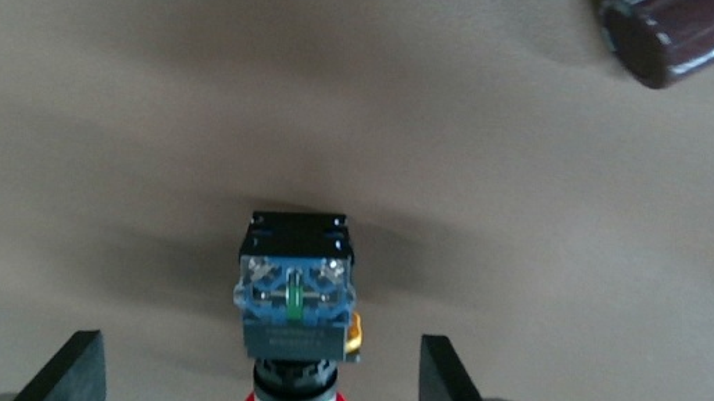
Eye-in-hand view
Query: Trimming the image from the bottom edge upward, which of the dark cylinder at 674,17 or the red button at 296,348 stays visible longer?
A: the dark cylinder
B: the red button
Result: A
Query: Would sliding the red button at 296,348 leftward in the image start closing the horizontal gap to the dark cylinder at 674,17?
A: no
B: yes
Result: A
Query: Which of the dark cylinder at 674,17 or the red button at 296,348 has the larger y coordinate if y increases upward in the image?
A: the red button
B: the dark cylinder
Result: B
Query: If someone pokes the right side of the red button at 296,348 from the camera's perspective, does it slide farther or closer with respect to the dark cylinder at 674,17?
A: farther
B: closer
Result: A
